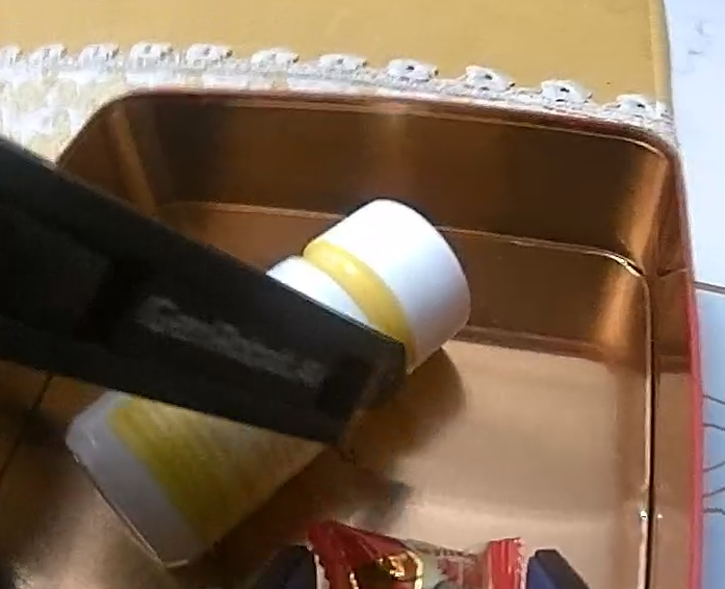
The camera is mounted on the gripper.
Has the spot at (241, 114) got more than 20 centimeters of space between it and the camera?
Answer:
yes
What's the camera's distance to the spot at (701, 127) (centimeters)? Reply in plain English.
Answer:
In this image, the depth of the spot at (701, 127) is roughly 32.1 centimeters.
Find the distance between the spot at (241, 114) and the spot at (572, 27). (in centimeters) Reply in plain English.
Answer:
A straight line from the spot at (241, 114) to the spot at (572, 27) would be 21.4 centimeters long.
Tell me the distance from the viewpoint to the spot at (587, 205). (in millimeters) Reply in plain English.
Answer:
The spot at (587, 205) lies at roughly 237 millimeters from the camera.
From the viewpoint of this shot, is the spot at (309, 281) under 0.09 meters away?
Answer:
no
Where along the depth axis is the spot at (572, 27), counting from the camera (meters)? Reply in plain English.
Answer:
Looking through the camera, the spot at (572, 27) is about 0.378 meters away.
